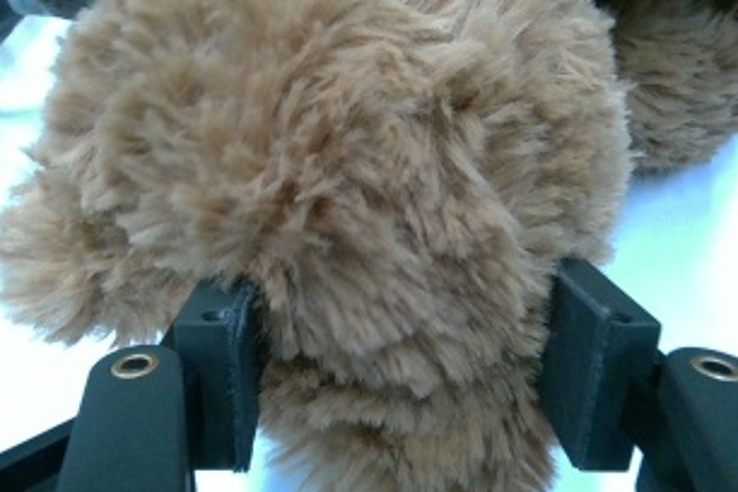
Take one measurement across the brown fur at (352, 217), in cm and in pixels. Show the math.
Physical size ≈ 9.4 cm
Edge pixels: (39, 138), (553, 268)
Size in the image = √((553 − 39)² + (268 − 138)²) = 530 px
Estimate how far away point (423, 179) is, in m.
0.08
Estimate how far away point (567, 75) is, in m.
0.09
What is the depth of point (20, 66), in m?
0.39
